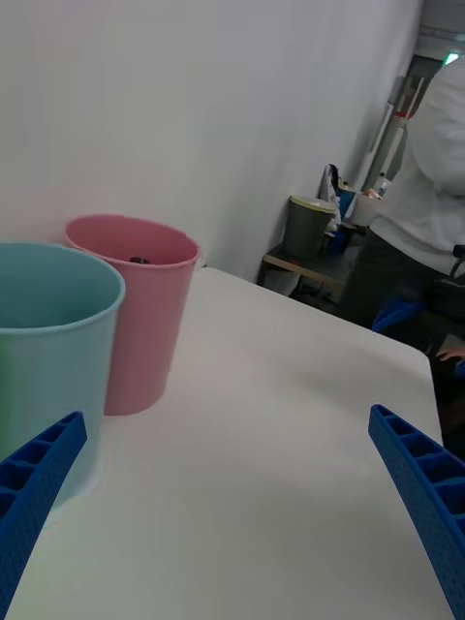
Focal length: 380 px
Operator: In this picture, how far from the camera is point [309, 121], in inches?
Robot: Looks like 57.8 in.
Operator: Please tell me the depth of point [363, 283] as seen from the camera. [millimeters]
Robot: Maybe 1226 mm.
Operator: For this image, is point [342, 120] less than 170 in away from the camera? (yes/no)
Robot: Yes
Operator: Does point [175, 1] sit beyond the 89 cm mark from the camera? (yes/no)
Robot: No
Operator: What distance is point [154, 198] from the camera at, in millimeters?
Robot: Point [154, 198] sits about 680 mm away.
